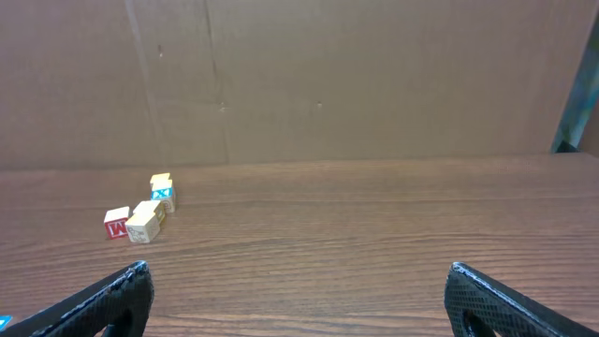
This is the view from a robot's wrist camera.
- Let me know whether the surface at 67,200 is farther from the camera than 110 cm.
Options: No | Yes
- No
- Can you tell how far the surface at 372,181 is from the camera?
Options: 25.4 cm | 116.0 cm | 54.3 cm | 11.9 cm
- 54.3 cm
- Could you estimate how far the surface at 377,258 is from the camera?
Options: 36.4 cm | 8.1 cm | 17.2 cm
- 36.4 cm
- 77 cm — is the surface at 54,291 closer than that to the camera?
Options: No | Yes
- Yes
